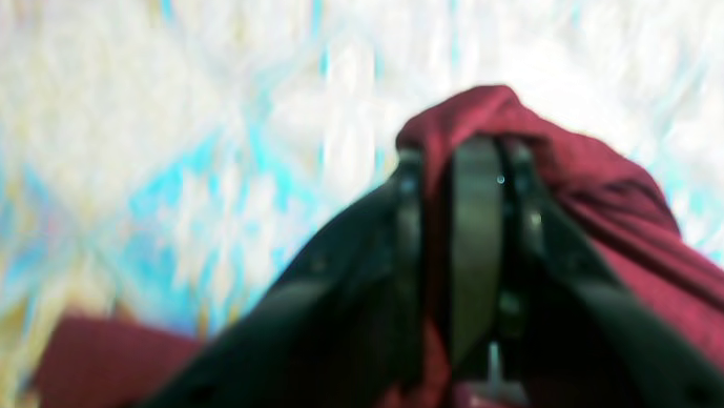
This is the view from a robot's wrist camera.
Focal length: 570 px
The camera is separated from the surface at [147, 260] by 29 cm.
The camera is separated from the surface at [53, 67] by 32 cm.
The camera is separated from the surface at [546, 58] by 34 cm.
The camera is separated from the surface at [635, 36] by 35 cm.
The camera is separated from the surface at [406, 90] by 32 cm.
